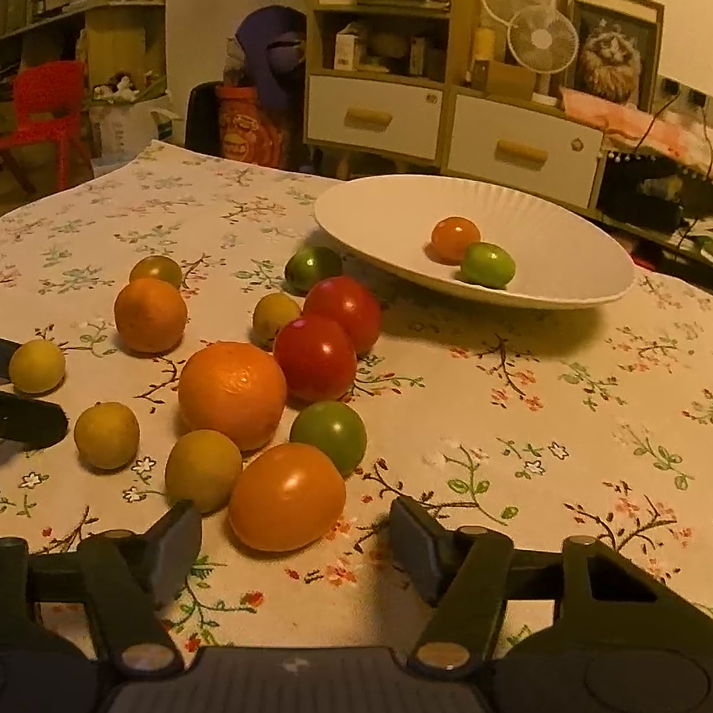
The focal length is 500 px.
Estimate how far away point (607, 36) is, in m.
0.849
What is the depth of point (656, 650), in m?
0.046
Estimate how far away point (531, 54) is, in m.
0.919
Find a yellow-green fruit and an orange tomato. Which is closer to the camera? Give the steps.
Yellow-green fruit: at (38, 366), depth ≈ 20.6 cm
Orange tomato: at (286, 497), depth ≈ 14.6 cm
Compare the depths: 14.6 < 20.6
Answer: orange tomato
